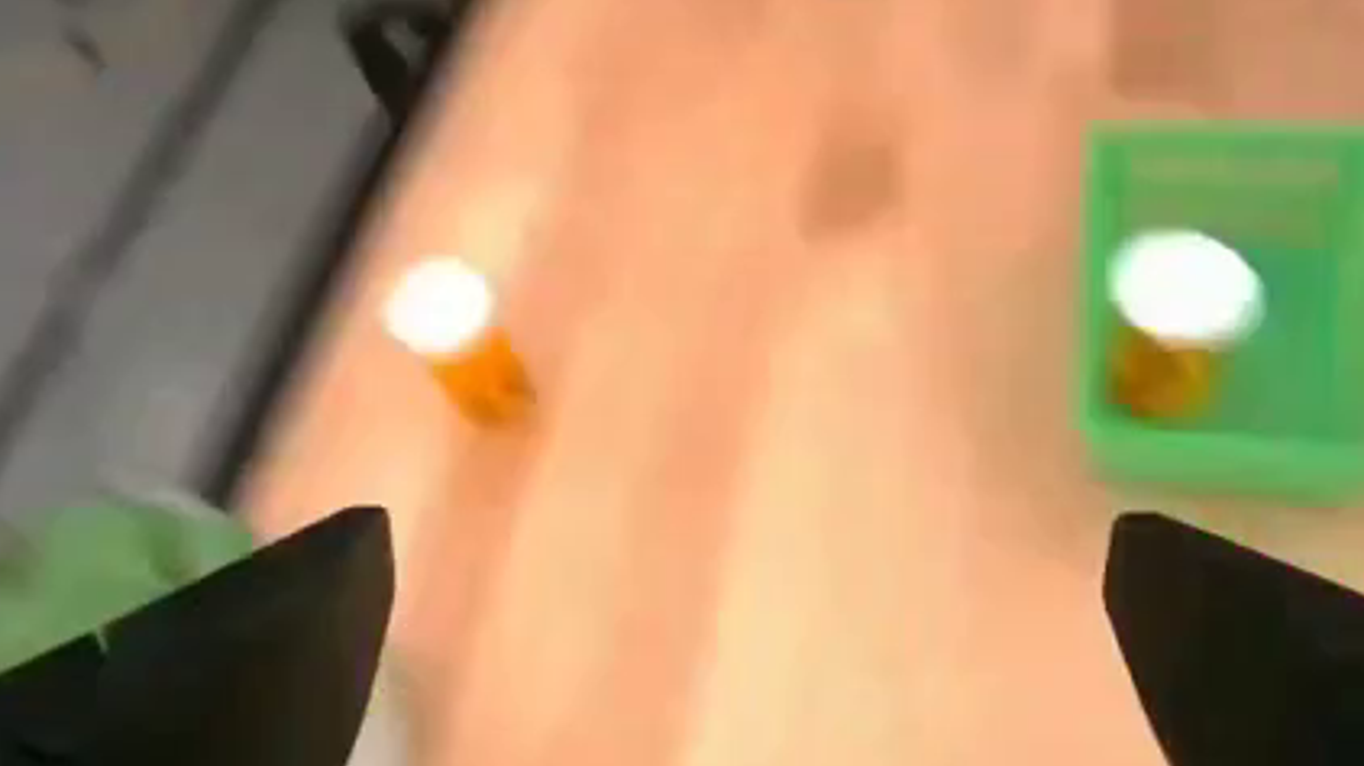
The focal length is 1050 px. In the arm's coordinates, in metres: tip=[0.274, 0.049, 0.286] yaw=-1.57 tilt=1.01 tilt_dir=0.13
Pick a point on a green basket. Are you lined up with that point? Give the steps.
Green basket: at (1330, 418)
Going straight down, the gripper lands: below the picture
Gap right in the picture ~ 0.214 m
Gap up in the picture ~ 0.184 m
Picture right, in the arm's axes = (cos(yaw), sin(yaw)) = (cos(-1.57), sin(-1.57)) = (0.001, -1.000)
Picture up, in the arm's axes = (-sin(yaw), cos(yaw)) = (1.000, 0.001)
Move = gap right * picture right + gap up * picture up = 0.214 * (0.001, -1.000) + 0.184 * (1.000, 0.001) = (0.184, -0.214) m
Goal = tip + move = (0.274, 0.049) + (0.184, -0.214) = (0.458, -0.165) m
Distance to move = sqrt(0.184**2 + (-0.214)**2) = 0.282 m
Lined up (within 0.02 m)? 0.282 >= 0.02, so no
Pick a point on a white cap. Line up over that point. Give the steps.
White cap: at (1184, 286)
Going straight down, the gripper lands: below the picture
Gap right in the picture ~ 0.152 m
Gap up in the picture ~ 0.206 m
Picture right, in the arm's axes = (cos(yaw), sin(yaw)) = (cos(-1.57), sin(-1.57)) = (0.001, -1.000)
Picture up, in the arm's axes = (-sin(yaw), cos(yaw)) = (1.000, 0.001)
Move = gap right * picture right + gap up * picture up = 0.152 * (0.001, -1.000) + 0.206 * (1.000, 0.001) = (0.206, -0.152) m
Goal = tip + move = (0.274, 0.049) + (0.206, -0.152) = (0.480, -0.103) m
Distance to move = sqrt(0.206**2 + (-0.152)**2) = 0.256 m
Lined up before moving (within 0.02 m)? 0.256 >= 0.02, so no
